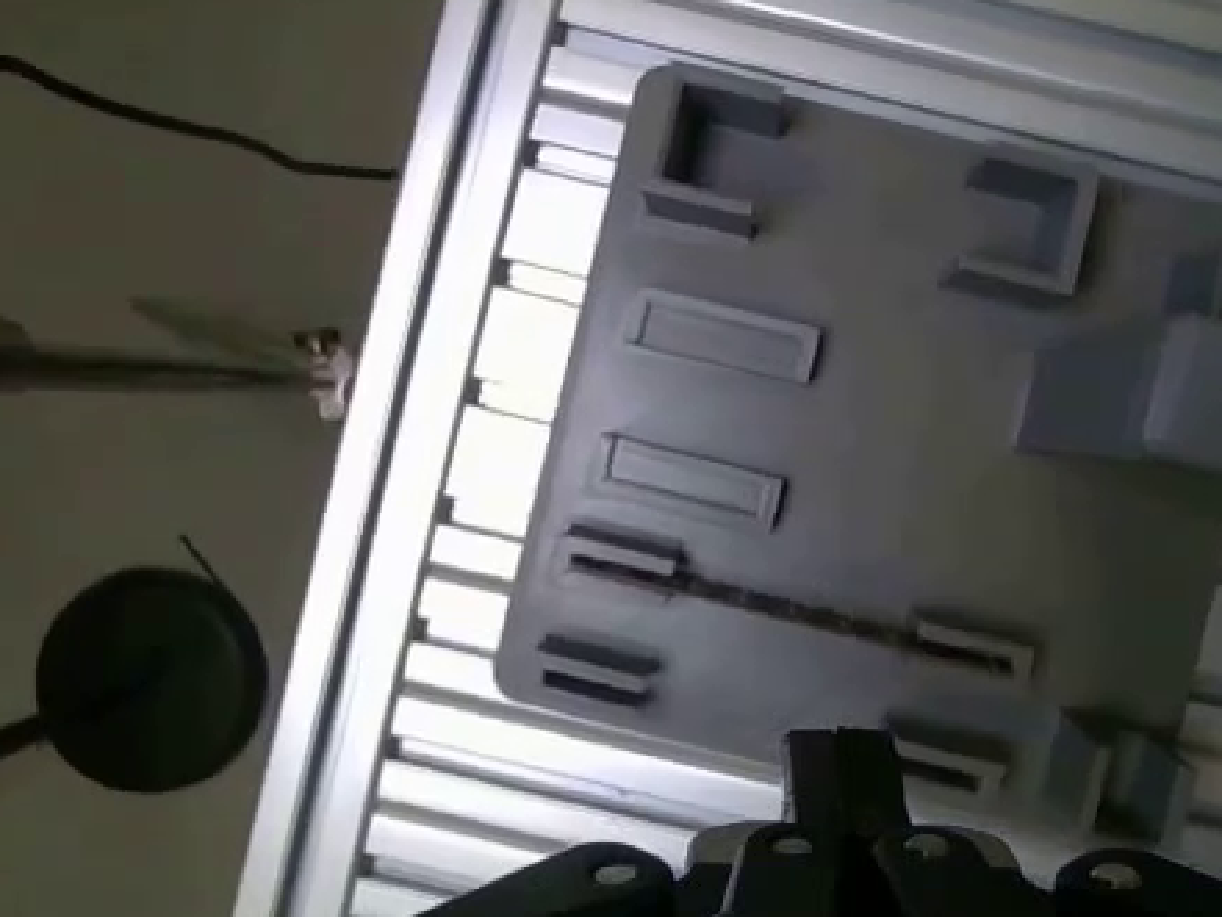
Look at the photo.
With the least rotation, the arm should get the grey fixture tray at [871, 339] off the edge of the image. Should the camera yaw left or right?
left

Which of the image's two halves, left or right, should you print if you want the part of the grey fixture tray at [871, 339] out of the print?
left

Is the dark round disc farther from the right or left edge of the photo?
right

Is the dark round disc closer to the image's right edge than to its left edge?
no

